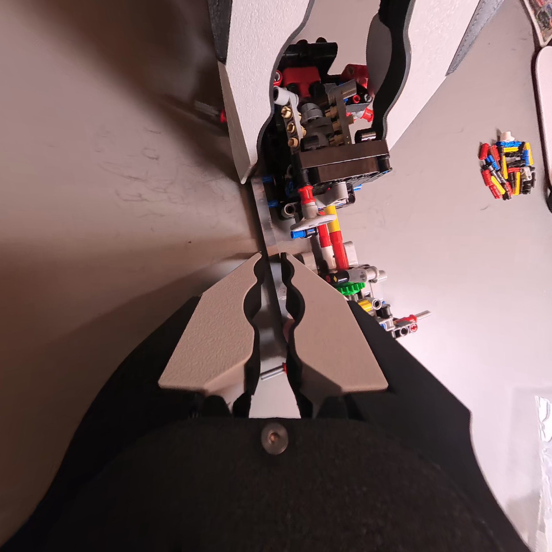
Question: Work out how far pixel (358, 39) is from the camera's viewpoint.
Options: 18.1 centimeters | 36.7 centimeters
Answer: 18.1 centimeters

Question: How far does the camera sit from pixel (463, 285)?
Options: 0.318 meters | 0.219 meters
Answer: 0.219 meters

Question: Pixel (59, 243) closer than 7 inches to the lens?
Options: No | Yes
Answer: Yes

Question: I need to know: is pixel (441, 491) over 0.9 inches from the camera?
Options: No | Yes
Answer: Yes

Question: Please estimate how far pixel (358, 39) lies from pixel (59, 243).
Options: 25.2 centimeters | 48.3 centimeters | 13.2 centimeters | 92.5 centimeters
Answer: 25.2 centimeters

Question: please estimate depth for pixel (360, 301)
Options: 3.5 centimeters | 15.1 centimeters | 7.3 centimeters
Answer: 15.1 centimeters

